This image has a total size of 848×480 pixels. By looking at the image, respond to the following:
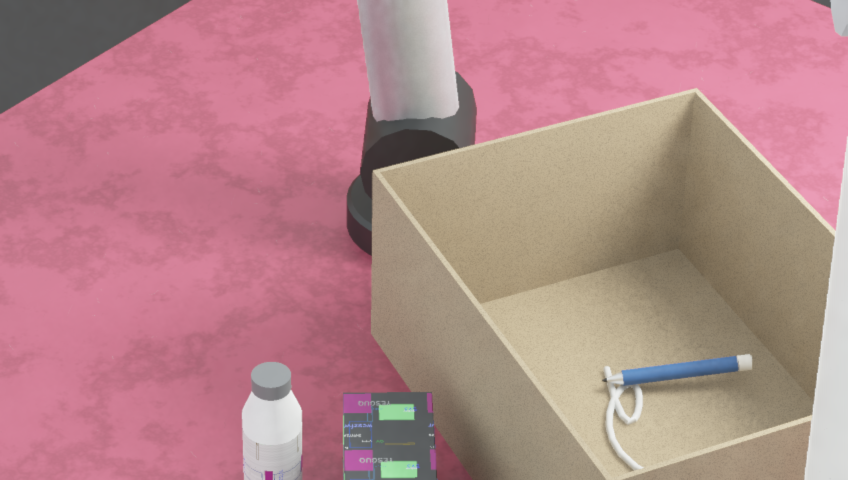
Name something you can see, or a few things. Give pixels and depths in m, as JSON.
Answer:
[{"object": "bottle", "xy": [272, 426], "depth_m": 1.886}]

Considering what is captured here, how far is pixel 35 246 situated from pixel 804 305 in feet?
2.211

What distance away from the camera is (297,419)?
1.897m

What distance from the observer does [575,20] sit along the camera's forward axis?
2.515 metres

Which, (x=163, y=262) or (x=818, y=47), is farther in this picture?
(x=818, y=47)

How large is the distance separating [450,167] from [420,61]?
10.4 cm

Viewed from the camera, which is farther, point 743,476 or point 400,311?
point 400,311

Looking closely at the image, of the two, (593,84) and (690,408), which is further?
(593,84)

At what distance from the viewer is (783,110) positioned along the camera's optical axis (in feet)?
7.862

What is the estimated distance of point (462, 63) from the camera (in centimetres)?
244.9

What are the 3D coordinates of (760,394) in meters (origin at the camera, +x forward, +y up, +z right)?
(2.062, -0.127, 0.277)

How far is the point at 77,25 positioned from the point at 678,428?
1.820 m

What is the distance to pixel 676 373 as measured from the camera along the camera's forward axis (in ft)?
6.731

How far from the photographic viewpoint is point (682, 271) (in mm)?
2190

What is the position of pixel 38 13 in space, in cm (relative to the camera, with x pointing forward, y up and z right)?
(366.2, 33.1, -56.3)

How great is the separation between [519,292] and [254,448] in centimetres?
35.3

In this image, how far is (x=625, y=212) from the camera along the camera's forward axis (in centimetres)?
216.1

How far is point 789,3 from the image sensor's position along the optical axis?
254.9 cm
